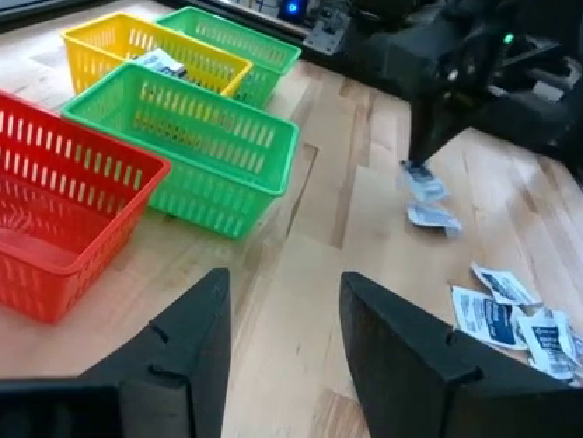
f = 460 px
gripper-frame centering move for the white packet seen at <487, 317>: 6.9in to the right; 5.7in down.
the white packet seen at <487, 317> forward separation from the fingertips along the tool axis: 8.1in.
